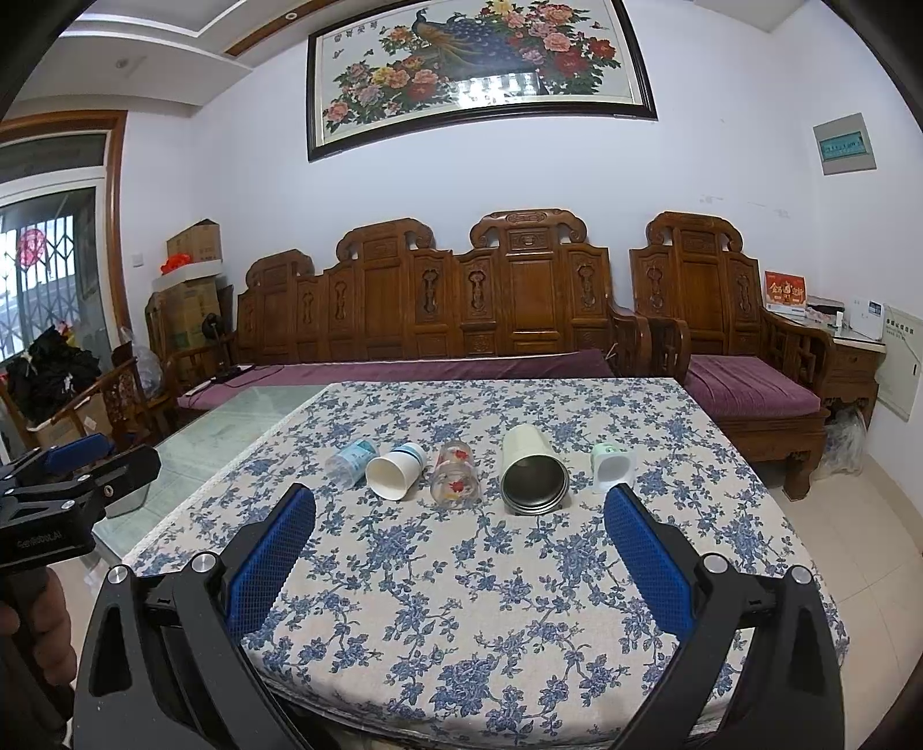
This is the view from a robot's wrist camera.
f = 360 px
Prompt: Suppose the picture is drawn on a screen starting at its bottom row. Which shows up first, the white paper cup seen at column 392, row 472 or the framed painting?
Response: The white paper cup.

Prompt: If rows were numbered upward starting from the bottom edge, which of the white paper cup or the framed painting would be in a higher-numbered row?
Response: The framed painting.

